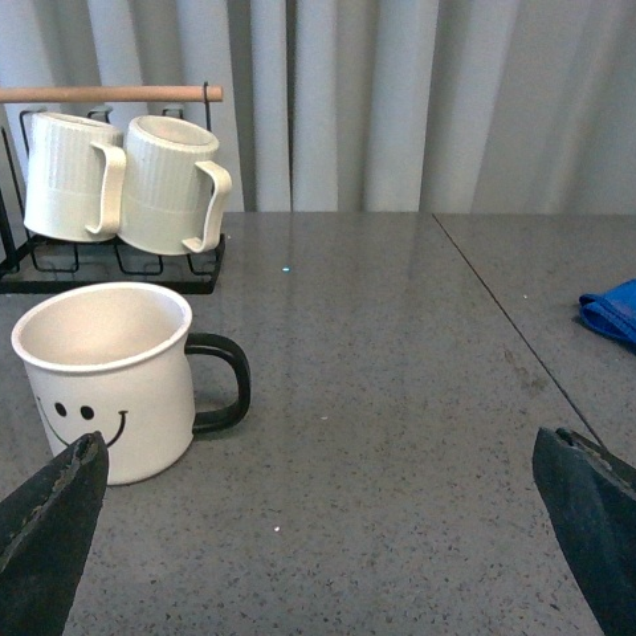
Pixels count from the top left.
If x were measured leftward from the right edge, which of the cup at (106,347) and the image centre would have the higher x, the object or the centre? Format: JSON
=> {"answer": "the object"}
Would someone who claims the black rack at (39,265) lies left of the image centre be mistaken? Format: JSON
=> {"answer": "no"}
